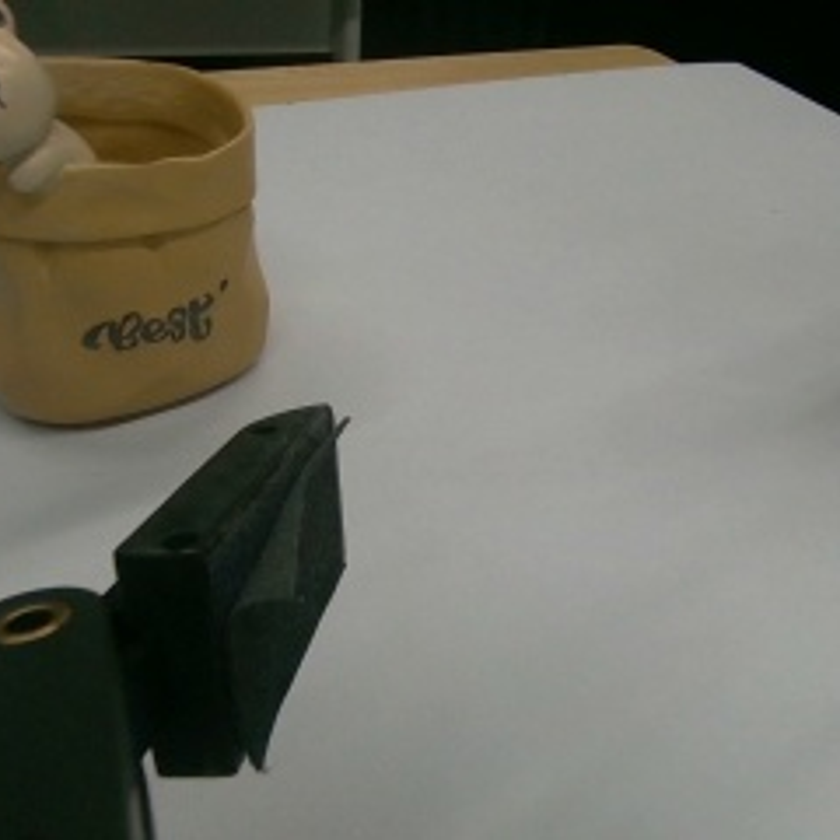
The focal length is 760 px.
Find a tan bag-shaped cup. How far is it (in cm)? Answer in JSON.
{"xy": [106, 306], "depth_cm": 19.2}
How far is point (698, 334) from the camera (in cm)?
31.3
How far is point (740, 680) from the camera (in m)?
0.20
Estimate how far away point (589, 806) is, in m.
0.17
